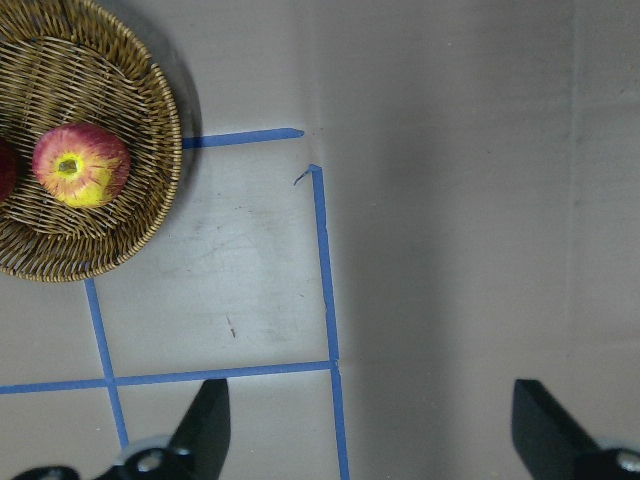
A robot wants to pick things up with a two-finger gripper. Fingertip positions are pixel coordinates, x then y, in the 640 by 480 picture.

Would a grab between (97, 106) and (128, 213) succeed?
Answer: No

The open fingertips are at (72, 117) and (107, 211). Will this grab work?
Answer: Yes

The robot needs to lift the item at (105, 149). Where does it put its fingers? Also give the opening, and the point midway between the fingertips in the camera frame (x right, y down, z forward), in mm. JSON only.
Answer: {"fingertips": [[71, 111], [102, 217]], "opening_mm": 90, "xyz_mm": [-203, -62, 391]}

